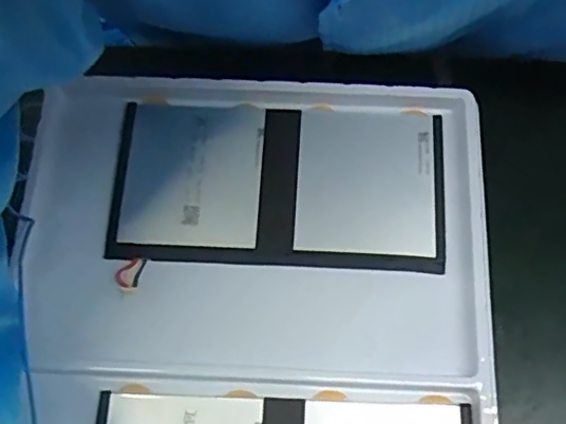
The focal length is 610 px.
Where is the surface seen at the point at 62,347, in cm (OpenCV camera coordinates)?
(-10.6, 6.6, 29.7)

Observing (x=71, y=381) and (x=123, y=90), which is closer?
(x=71, y=381)

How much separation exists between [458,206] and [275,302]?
0.109m

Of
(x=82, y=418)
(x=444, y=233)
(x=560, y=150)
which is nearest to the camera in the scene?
(x=82, y=418)

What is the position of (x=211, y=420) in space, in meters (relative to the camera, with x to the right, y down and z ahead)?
(-0.034, 0.098, 0.285)

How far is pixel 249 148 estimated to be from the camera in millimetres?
339

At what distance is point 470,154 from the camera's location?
1.082 feet

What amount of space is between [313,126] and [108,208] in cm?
12.0

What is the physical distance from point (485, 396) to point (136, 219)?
0.642ft

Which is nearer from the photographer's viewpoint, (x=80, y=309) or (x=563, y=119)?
(x=80, y=309)

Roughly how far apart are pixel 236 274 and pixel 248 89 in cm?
10.8

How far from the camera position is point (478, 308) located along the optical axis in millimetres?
299

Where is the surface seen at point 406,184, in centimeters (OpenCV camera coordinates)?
(6.6, -1.5, 33.1)

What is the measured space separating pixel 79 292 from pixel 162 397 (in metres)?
0.068

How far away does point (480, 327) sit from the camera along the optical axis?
0.294m

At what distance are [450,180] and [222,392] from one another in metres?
0.162

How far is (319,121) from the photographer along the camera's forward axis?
0.349m

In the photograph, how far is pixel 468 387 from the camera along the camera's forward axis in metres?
0.284

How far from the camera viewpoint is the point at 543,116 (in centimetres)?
38.6

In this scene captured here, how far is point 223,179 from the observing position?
33.3cm

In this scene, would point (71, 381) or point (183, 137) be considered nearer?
point (71, 381)

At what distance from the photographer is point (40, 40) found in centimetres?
22.9

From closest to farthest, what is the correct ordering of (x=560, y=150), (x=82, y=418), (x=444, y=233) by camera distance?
(x=82, y=418) → (x=444, y=233) → (x=560, y=150)
